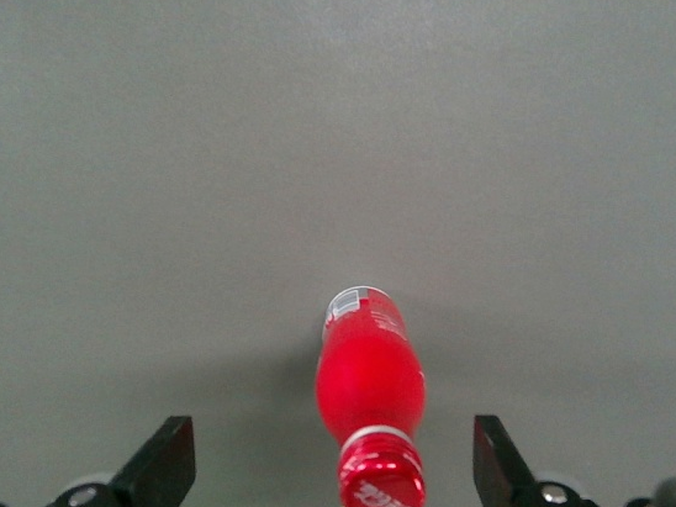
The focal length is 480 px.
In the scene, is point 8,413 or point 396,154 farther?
point 8,413

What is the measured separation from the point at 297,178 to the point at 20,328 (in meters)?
0.212

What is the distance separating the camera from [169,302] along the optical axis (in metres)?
0.322

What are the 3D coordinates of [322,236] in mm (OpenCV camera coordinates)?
(-10, -11, 316)

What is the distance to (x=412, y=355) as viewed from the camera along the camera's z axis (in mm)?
205

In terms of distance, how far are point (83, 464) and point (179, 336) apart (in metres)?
0.118

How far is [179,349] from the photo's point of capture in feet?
1.069

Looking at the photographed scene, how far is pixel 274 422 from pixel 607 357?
242 mm

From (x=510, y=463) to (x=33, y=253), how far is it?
12.63 inches

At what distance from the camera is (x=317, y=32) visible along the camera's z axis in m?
0.297

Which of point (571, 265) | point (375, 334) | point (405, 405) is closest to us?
point (405, 405)

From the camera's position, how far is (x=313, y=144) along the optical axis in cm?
30.8

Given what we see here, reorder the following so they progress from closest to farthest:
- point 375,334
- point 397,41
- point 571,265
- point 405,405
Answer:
point 405,405 → point 375,334 → point 397,41 → point 571,265

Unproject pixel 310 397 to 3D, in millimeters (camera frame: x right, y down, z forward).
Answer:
(-19, 101, 332)

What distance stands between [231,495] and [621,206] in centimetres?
34.1

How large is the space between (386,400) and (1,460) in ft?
1.028

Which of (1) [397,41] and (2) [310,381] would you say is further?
(2) [310,381]

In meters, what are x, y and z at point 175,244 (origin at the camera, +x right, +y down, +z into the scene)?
(-0.106, -0.006, 0.316)

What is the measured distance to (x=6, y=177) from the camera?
1.013 feet

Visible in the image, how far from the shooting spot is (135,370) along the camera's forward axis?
1.076ft

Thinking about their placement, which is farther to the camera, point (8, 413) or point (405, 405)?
point (8, 413)

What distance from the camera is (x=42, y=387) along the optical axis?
0.329 m

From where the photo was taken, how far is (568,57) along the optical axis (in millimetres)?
300
